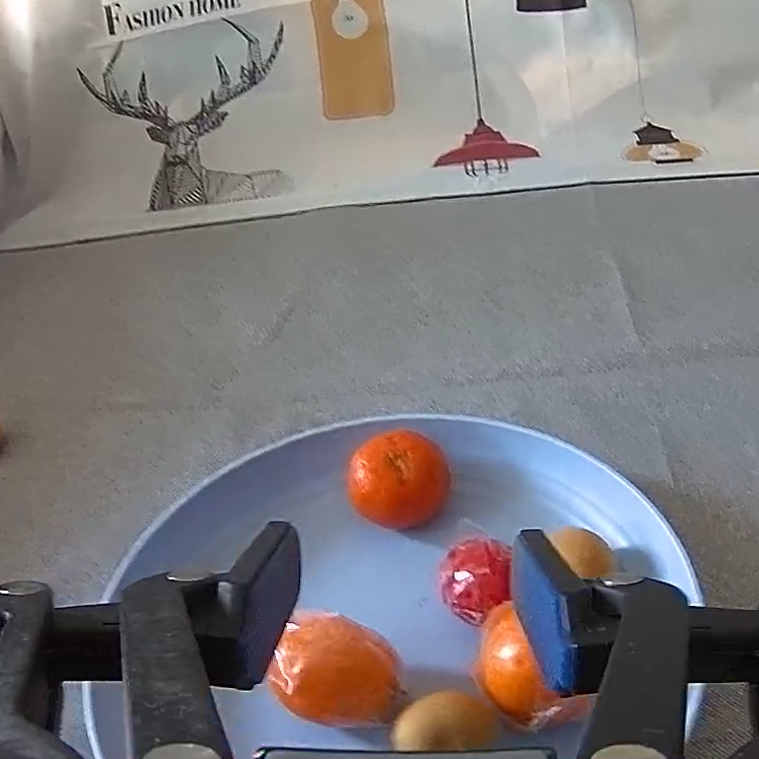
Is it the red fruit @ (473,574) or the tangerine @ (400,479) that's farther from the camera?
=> tangerine
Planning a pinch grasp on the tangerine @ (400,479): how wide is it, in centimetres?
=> 3.9
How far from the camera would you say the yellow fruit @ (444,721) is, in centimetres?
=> 19.6
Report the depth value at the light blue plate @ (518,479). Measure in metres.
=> 0.288
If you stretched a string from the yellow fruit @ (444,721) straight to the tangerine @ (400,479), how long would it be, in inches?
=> 4.0
